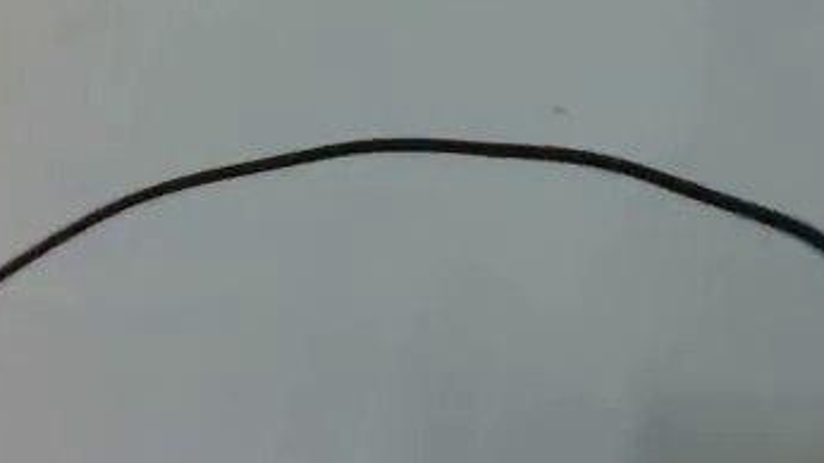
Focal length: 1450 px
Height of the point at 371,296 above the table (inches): 0.0
